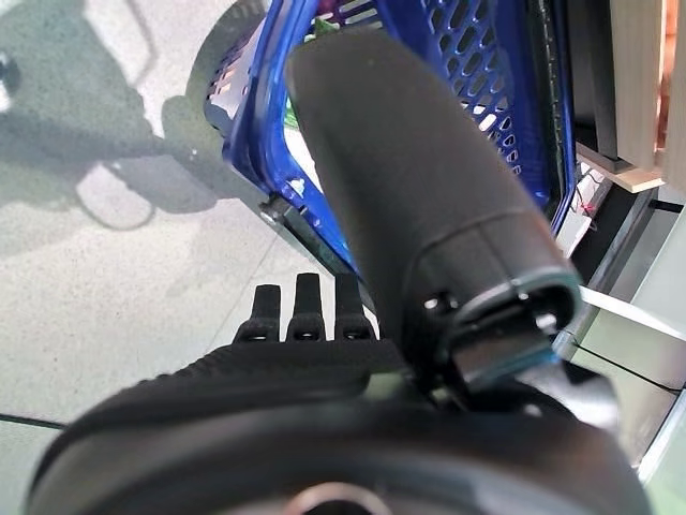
[request] how far away is point <197, 67> from the camera in this shot
[reply] I'd estimate 40.2 cm.
[request] Depth-wise, which is further back, the basket wall at <481, 65> or point <121, 206>?
[reply] It would be point <121, 206>.
[request] Of point <8, 32> and point <108, 177>, which one is farther from the camera?
[reply] It would be point <108, 177>.
[request] How far does point <203, 137> lie from the point of view of this shot?
[reply] Its depth is about 43.4 cm.
[request] How far does the camera sit from point <18, 165>?
[reply] 34.4 cm.
[request] Depth of point <84, 156> from the viewer?
[reply] The camera is 37.3 cm from point <84, 156>.
[request] Please determine how far apart point <197, 67> and the basket wall at <481, 65> are.
[reply] Roughly 33.2 cm in a straight line.
